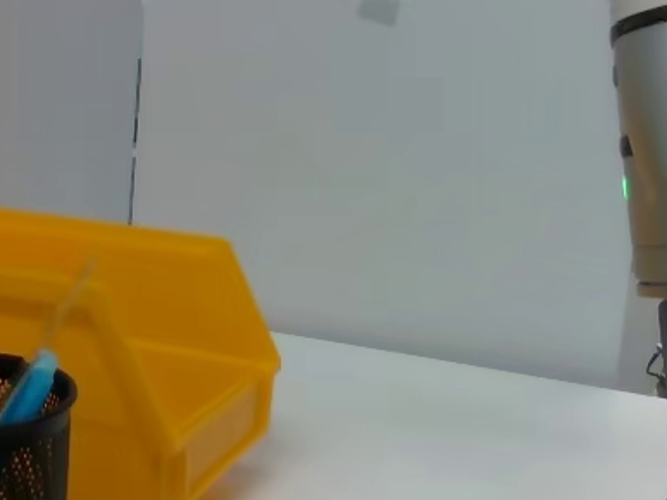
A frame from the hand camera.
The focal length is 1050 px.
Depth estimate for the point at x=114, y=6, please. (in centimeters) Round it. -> The point at x=114, y=6 sits about 81 cm away.
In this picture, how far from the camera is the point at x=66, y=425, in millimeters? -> Roughly 323 mm from the viewpoint.
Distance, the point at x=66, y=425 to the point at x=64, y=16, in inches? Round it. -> 19 in
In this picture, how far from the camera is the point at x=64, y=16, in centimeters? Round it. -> 74 cm or so.
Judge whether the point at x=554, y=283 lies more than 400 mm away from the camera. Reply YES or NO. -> YES
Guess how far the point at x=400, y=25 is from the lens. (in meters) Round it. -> Roughly 0.80 m from the viewpoint.
